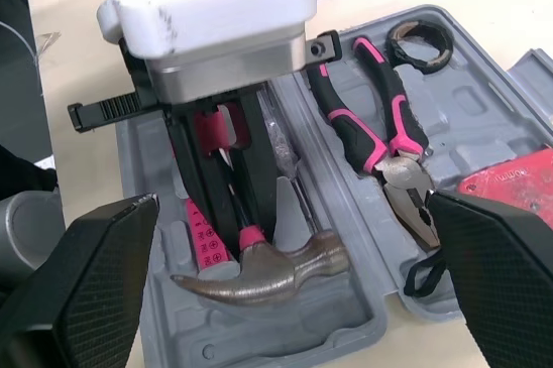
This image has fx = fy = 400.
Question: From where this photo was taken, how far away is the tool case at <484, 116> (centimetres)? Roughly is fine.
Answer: 24

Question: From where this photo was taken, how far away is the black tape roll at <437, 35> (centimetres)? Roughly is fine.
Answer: 28

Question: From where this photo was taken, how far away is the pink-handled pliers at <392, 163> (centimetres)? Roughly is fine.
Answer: 23

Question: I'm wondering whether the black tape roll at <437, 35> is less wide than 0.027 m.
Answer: nope

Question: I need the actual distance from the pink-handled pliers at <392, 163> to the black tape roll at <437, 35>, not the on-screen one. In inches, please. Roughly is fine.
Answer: 5

